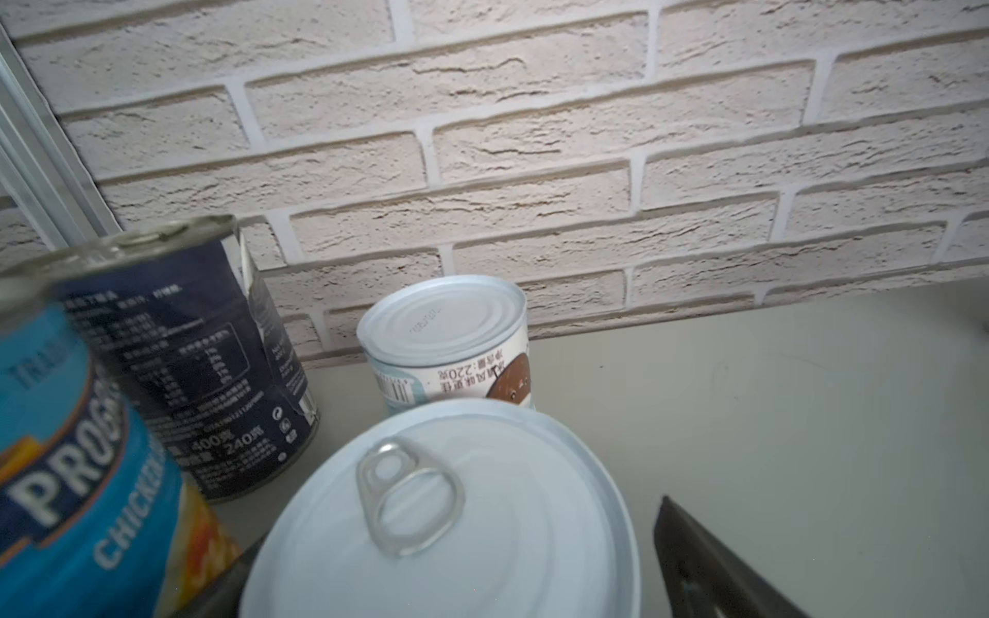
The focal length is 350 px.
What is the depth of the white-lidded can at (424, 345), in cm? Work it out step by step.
Real span ≈ 6.8 cm
Opposite edges: (362, 349), (528, 339)
Apparent span = √((528 − 362)² + (349 − 339)²) = 166 px
Distance from the camera = focal length × real span / apparent span = 350 × 6.8 / 166 = 14.3 cm
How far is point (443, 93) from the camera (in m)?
0.273
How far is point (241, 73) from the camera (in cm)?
26.5
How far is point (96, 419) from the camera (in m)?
0.075
